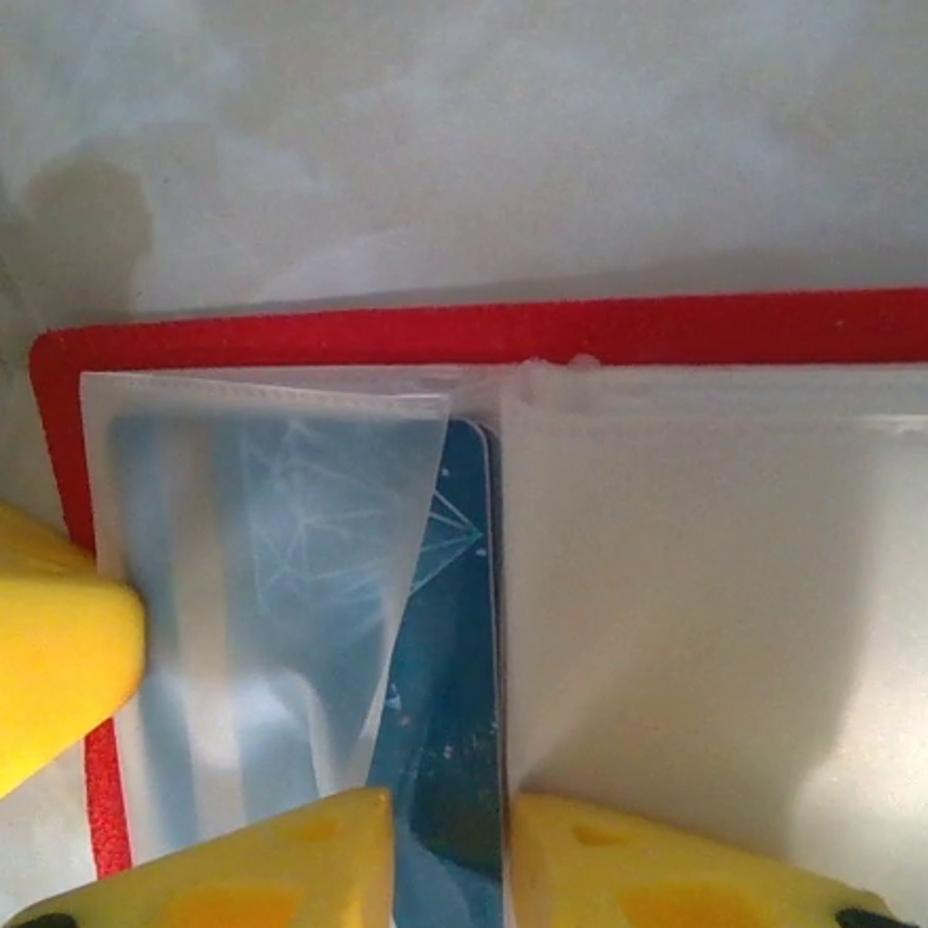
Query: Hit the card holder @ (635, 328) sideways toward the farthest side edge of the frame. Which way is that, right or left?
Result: Left.
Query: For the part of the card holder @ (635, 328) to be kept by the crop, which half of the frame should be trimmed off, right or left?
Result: Left.
